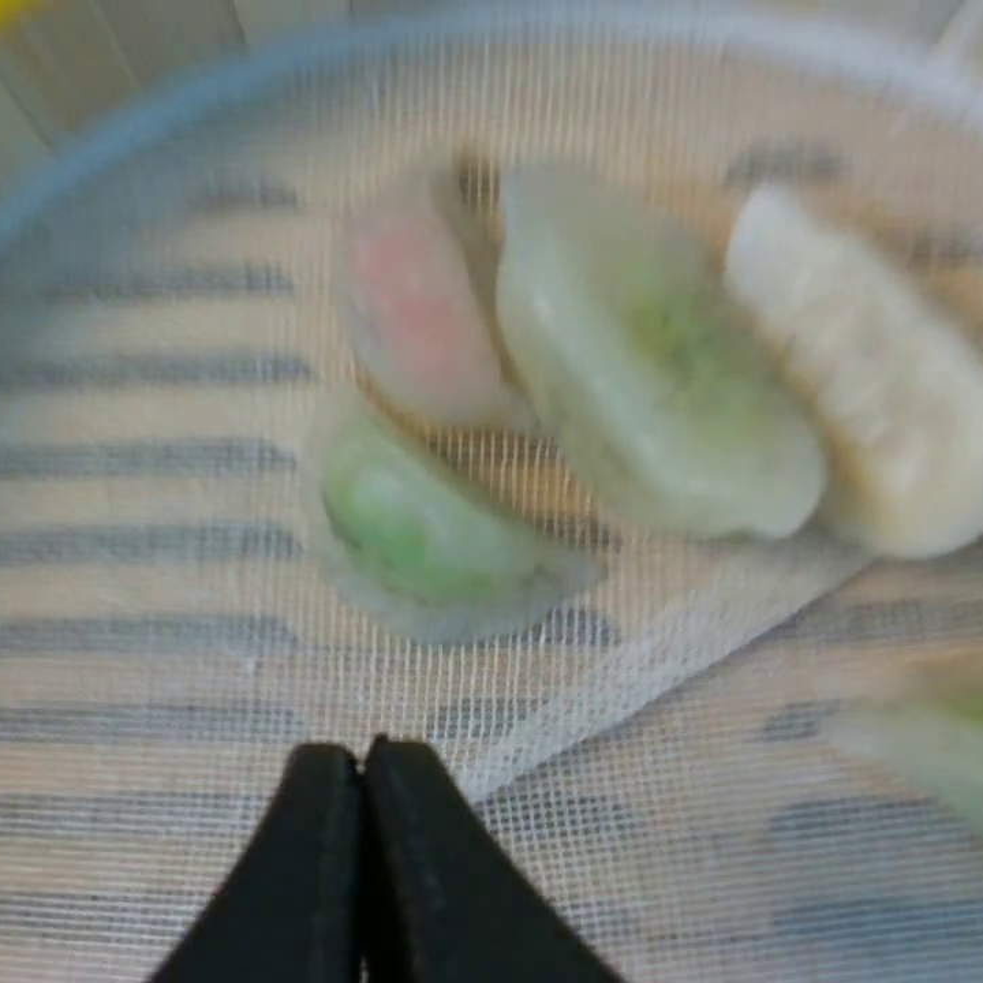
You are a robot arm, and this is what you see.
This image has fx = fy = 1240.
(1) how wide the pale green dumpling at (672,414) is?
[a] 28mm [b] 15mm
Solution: [a] 28mm
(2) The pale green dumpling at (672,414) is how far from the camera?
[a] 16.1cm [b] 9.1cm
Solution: [a] 16.1cm
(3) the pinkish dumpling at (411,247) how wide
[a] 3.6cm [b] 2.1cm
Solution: [b] 2.1cm
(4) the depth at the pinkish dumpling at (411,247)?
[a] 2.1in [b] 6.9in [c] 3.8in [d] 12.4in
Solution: [b] 6.9in
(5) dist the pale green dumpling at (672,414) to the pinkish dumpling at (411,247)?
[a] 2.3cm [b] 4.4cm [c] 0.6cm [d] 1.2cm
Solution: [b] 4.4cm
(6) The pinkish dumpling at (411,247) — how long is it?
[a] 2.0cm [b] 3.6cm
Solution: [b] 3.6cm
